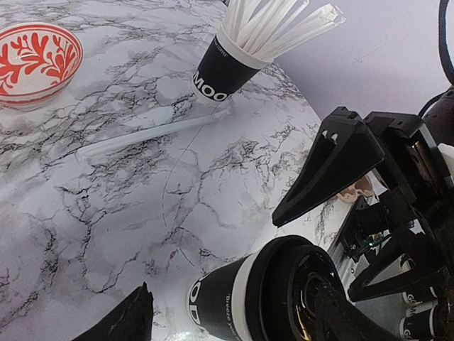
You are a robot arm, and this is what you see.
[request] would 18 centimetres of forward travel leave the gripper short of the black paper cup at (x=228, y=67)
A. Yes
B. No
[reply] A
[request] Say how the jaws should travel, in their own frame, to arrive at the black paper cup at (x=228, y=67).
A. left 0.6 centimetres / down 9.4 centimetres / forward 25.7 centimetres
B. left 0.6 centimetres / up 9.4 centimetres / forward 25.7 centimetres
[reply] B
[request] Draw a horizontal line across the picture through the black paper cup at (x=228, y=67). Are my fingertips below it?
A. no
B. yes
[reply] B
